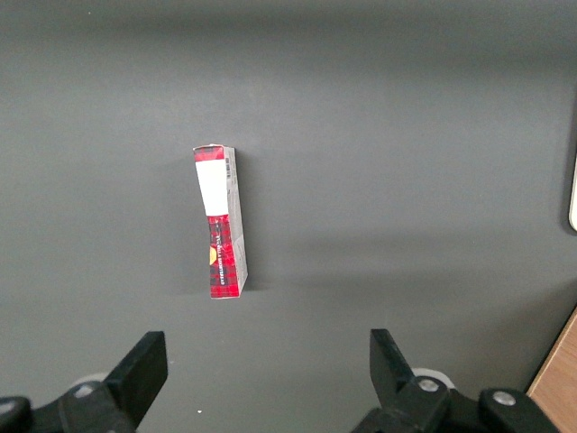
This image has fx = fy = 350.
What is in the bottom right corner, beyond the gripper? The edge of something wooden
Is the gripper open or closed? It's open
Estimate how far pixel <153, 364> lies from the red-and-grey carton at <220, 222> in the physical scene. approx. 0.356 m
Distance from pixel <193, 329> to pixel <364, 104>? approx. 0.439 m
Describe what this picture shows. A narrow red plaid and white box lies on a plain grey surface, with two black gripper fingers at the bottom of the view and a bit of a wooden object at the lower right.
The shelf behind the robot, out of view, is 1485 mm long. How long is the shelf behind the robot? The shelf behind the robot is 1485 mm long.
